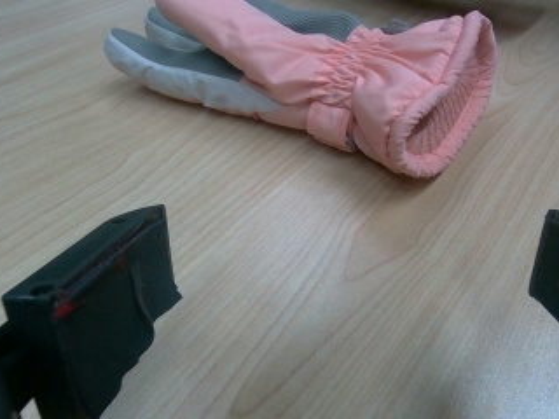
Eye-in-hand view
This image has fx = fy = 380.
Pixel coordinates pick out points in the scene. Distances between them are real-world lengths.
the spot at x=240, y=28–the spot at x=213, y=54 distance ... 3.5 centimetres.
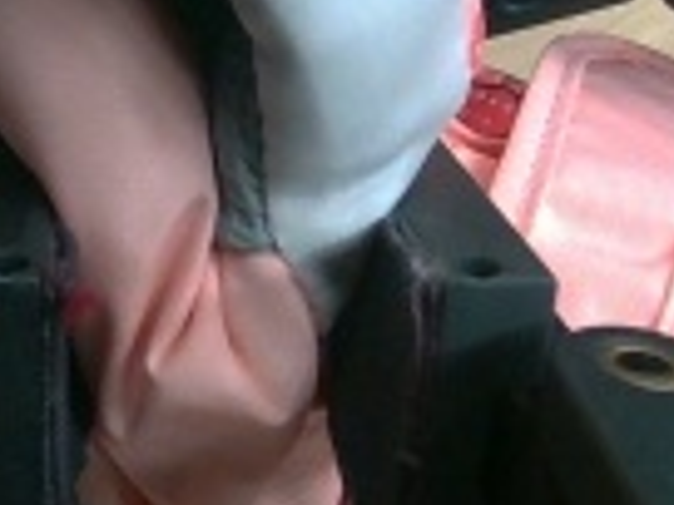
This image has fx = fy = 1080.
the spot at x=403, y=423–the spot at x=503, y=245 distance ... 1.5 centimetres.
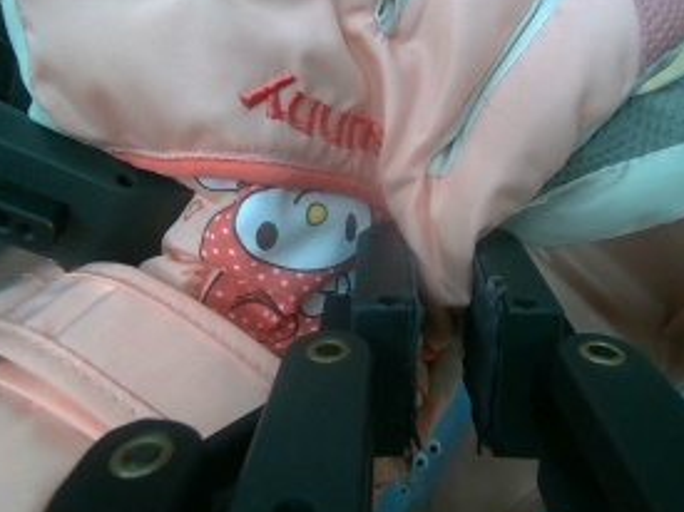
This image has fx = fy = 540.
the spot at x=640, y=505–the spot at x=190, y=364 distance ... 6.0 centimetres.
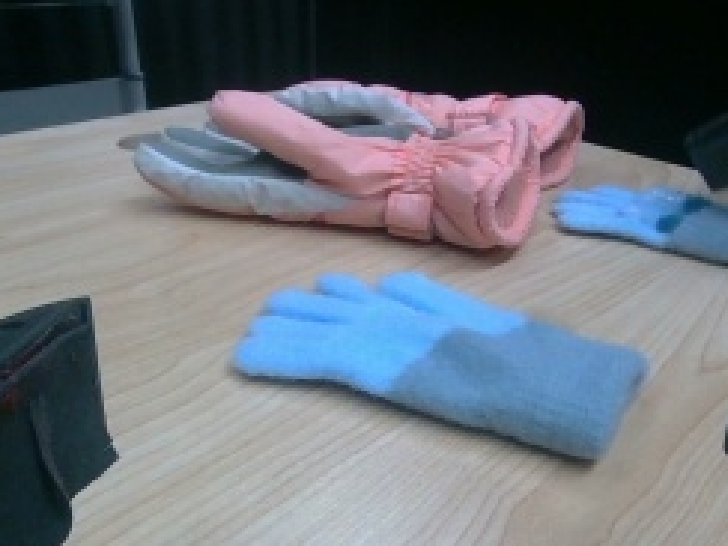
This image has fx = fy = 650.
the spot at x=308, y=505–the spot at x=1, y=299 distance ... 17.1 centimetres.
